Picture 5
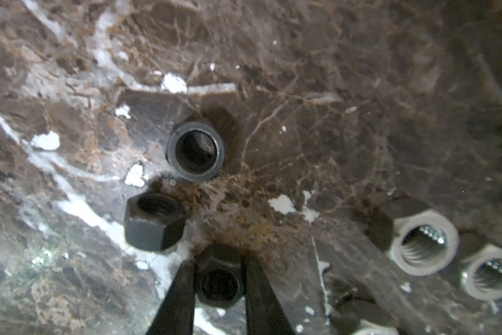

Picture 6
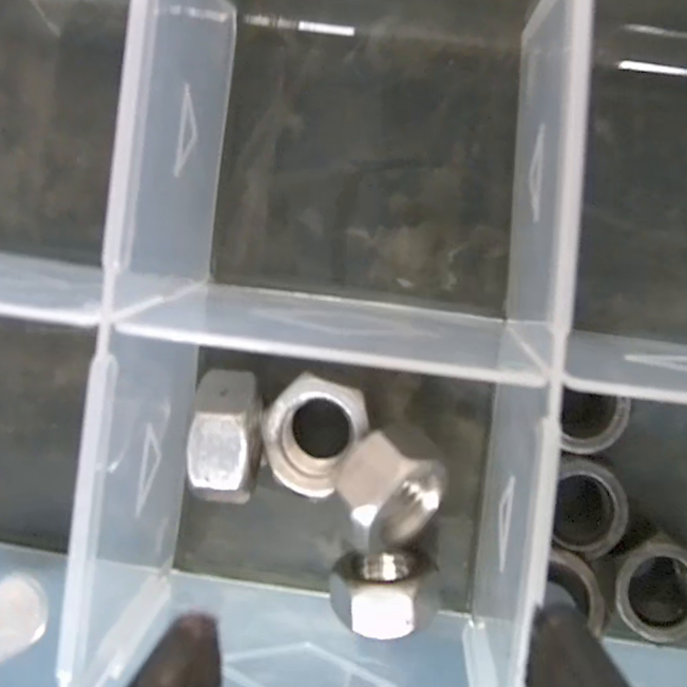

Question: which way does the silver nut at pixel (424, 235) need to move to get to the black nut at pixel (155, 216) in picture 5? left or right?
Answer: left

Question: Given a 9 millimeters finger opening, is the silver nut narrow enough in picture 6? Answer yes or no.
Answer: no

